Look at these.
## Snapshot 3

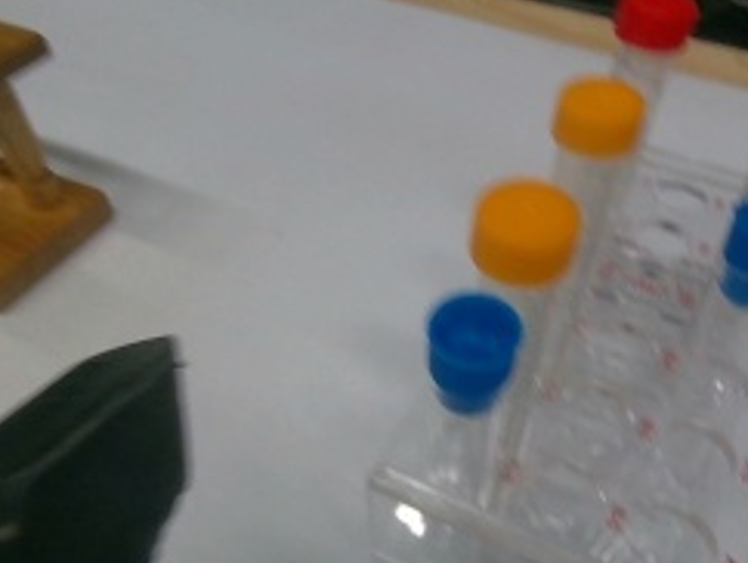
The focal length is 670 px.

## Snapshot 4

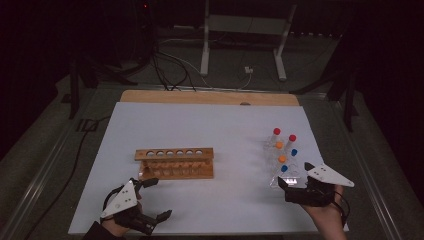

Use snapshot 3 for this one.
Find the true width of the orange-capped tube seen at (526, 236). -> Around 2.1 centimeters across.
